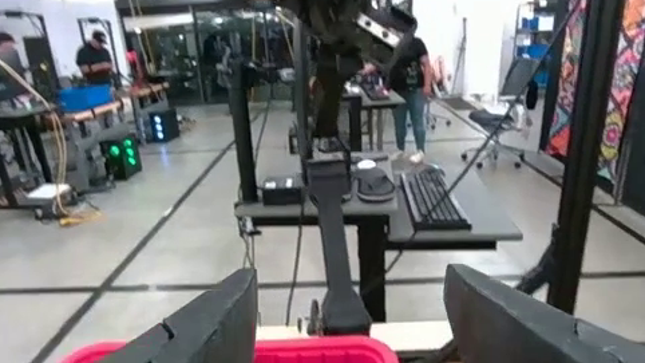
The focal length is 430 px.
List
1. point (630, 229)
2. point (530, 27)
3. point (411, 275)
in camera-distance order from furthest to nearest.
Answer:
point (530, 27)
point (630, 229)
point (411, 275)

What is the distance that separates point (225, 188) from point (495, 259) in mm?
2661

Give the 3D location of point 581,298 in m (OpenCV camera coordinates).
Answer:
(1.499, 0.677, 2.499)

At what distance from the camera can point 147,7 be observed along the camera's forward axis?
566.4 centimetres

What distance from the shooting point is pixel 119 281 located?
2.76 m

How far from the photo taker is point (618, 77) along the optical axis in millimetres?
3673

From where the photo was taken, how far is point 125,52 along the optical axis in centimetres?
566.2

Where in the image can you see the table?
(463, 225)

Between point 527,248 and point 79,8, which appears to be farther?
point 79,8

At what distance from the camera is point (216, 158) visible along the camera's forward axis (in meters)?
5.45

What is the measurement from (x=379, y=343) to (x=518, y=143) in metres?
5.26

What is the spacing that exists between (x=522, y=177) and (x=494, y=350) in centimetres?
489.8

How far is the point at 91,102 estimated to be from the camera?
4.69 metres

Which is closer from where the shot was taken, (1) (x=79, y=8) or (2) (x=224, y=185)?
(2) (x=224, y=185)

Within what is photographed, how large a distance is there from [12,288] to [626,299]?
378.1cm

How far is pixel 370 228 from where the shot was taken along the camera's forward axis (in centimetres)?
123.6

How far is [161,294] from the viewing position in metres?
2.63

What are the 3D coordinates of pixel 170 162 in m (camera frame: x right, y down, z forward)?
(-1.891, -0.228, 5.346)
